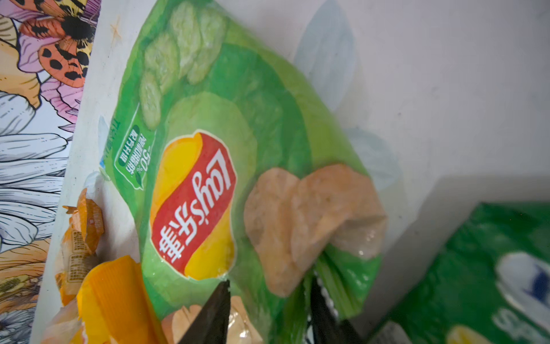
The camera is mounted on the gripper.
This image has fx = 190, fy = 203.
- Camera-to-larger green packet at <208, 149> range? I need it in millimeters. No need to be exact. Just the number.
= 93
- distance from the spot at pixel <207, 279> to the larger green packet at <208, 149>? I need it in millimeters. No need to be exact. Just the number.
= 59
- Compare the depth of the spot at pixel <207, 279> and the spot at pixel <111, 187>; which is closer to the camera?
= spot at pixel <207, 279>
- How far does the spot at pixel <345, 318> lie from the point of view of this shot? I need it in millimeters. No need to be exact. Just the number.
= 67
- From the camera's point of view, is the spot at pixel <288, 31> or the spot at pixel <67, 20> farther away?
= spot at pixel <67, 20>
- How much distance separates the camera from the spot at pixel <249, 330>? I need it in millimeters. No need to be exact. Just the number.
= 81
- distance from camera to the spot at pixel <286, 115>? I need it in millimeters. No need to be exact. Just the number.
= 72
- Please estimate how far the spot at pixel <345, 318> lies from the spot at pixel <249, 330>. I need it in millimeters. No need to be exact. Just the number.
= 40
